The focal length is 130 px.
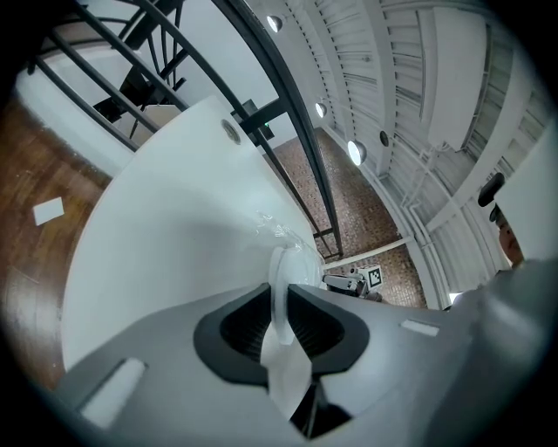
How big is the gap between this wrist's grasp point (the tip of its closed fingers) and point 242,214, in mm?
126

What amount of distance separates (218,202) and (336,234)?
5.673 ft

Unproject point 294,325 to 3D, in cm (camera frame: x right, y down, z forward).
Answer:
(1.3, 8.6, 9.2)

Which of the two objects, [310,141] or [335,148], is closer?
[310,141]

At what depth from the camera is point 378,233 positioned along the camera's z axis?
2681 millimetres

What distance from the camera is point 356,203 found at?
327.4 centimetres

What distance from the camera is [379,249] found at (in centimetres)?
240.0

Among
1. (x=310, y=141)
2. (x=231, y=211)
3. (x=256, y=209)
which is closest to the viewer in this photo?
(x=231, y=211)

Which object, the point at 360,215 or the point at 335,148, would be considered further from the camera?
the point at 335,148

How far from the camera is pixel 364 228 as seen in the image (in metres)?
2.90

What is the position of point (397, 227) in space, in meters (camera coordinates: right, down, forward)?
(2.835, 0.152, 2.518)

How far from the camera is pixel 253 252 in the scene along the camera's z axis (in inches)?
7.14

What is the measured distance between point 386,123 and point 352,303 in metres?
3.39

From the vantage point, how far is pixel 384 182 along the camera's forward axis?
10.272 feet

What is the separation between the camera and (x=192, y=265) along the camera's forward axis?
100 millimetres

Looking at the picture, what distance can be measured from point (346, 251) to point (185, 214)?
3326 mm

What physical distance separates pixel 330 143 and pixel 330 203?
5138 millimetres

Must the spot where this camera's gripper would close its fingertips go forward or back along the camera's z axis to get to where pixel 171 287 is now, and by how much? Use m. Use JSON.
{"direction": "back", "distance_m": 0.034}

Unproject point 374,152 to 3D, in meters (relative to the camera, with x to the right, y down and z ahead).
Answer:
(2.962, -2.116, 3.261)

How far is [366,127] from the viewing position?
9.907 ft

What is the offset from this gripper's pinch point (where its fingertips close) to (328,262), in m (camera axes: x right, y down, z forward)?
(1.167, 0.917, 2.802)

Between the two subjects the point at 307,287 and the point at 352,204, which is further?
the point at 352,204

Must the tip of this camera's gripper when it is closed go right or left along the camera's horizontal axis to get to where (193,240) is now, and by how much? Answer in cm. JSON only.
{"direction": "left", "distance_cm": 8.7}

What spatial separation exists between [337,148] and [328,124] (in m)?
1.64

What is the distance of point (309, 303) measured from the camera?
0.07 meters

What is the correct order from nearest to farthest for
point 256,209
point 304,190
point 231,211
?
point 231,211, point 256,209, point 304,190

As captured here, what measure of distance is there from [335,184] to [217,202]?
428.2cm
